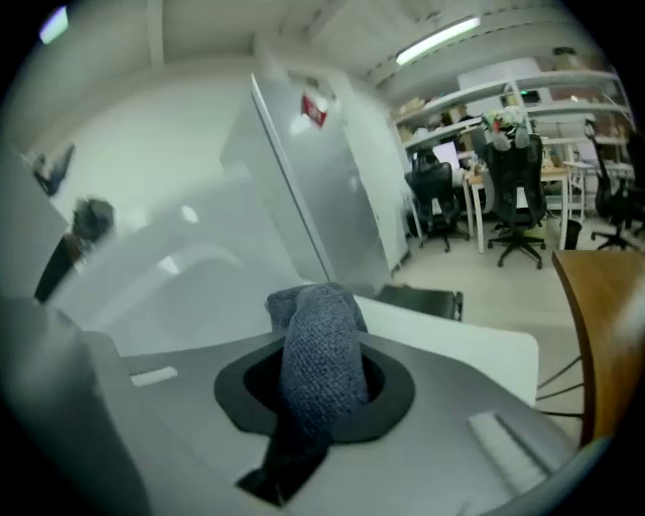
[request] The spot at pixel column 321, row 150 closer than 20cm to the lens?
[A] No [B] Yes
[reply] [A] No
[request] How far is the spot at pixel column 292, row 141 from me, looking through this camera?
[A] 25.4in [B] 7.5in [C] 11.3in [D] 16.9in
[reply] [D] 16.9in
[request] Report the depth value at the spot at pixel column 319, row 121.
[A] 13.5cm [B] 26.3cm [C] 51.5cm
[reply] [C] 51.5cm
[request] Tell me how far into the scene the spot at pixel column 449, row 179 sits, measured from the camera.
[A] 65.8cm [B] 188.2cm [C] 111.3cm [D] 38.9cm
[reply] [C] 111.3cm
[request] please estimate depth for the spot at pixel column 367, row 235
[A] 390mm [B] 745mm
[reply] [B] 745mm
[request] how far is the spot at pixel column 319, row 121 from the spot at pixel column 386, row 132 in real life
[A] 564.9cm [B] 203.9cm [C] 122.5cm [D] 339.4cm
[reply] [B] 203.9cm
